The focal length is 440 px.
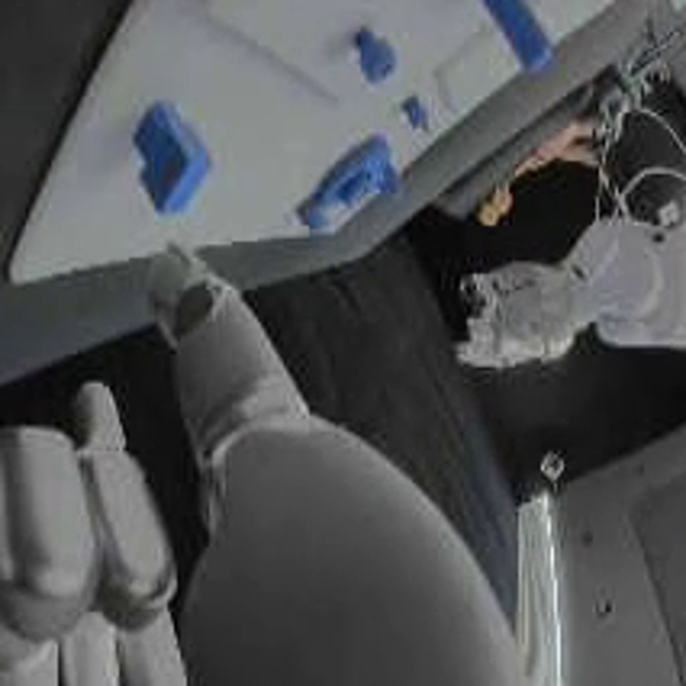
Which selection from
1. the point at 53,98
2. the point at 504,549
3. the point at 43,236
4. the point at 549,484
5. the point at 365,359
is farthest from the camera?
the point at 549,484

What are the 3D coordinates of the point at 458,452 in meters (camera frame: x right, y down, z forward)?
(0.540, 0.374, 1.995)

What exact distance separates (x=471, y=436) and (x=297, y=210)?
2190mm

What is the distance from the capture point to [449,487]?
1.671 meters

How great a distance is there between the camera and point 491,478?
2.412 metres

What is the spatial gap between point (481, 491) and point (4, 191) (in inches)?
88.13

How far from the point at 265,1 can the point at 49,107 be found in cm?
6.7

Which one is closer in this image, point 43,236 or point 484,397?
point 43,236

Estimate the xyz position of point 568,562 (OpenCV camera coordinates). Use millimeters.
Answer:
(1396, 919, 2367)

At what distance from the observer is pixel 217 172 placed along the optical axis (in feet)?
0.663

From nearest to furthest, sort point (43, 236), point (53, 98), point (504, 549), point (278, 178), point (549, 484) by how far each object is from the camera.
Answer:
point (53, 98), point (43, 236), point (278, 178), point (504, 549), point (549, 484)

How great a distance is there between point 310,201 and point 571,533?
284.7 centimetres

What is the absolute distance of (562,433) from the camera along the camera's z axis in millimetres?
2986

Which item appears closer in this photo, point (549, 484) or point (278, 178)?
point (278, 178)

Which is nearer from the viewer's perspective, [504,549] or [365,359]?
[365,359]

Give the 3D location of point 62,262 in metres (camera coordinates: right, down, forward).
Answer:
(-0.116, -0.034, 0.161)

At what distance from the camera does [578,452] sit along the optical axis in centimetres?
296.7

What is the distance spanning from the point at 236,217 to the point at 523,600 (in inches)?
93.90

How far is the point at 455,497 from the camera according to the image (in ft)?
5.565

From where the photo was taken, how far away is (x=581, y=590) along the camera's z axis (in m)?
2.134

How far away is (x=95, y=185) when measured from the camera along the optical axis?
14.4cm

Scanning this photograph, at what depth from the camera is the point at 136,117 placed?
0.133 m

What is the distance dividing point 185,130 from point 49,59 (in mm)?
49
